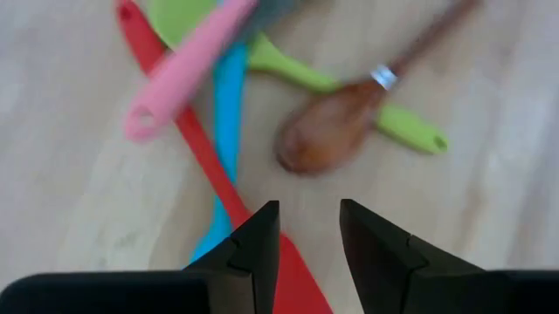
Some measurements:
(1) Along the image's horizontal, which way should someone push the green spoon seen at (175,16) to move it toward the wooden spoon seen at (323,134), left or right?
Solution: right
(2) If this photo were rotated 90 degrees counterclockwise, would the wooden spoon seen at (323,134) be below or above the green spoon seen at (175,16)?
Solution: above
